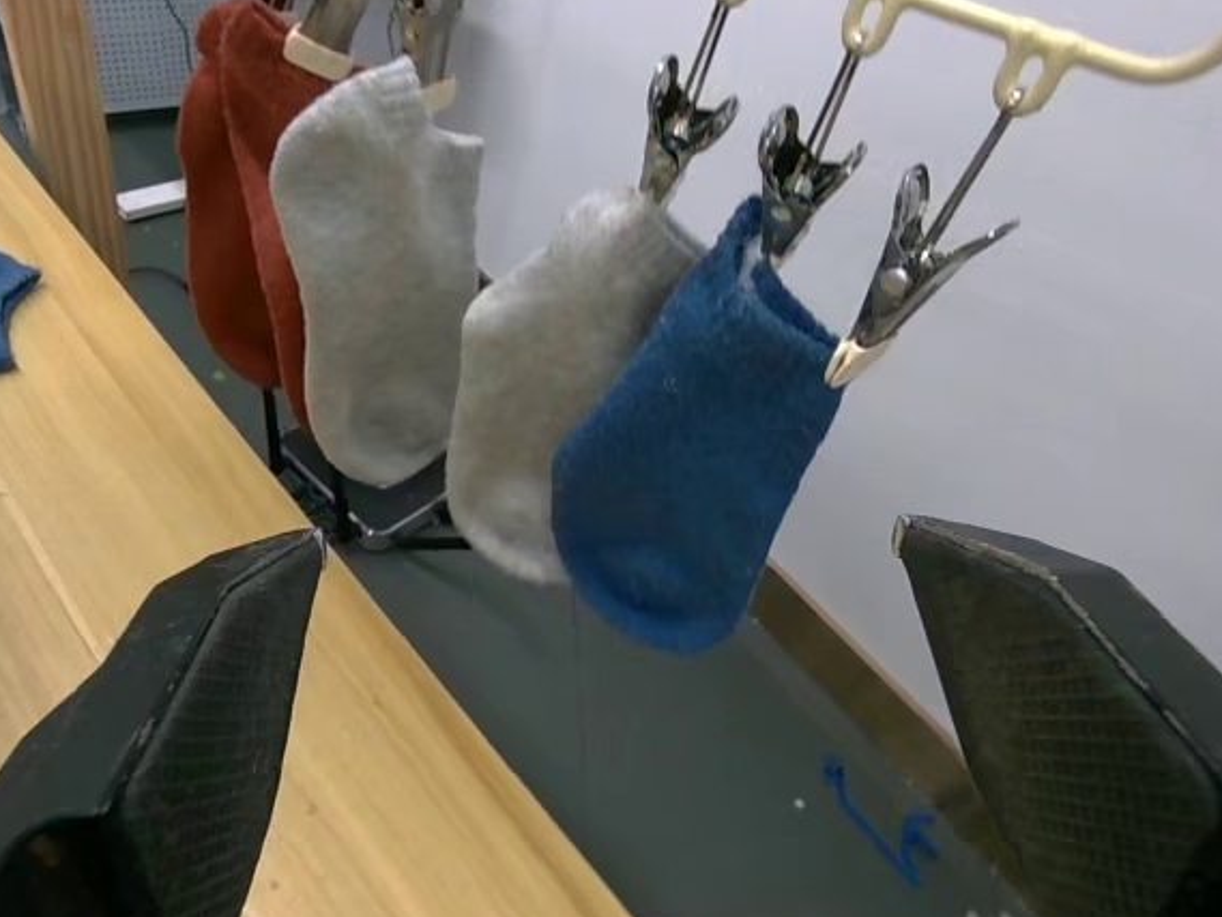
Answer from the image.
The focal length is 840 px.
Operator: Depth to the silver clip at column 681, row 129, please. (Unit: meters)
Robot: 0.266 m.
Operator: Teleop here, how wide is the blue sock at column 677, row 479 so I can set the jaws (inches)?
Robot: 3.0 in.
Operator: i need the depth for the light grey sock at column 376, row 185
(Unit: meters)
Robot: 0.316 m.
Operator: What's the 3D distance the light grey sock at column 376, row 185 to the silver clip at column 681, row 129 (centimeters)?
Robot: 11.9 cm.
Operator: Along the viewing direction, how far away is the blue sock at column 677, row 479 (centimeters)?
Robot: 31.8 cm.
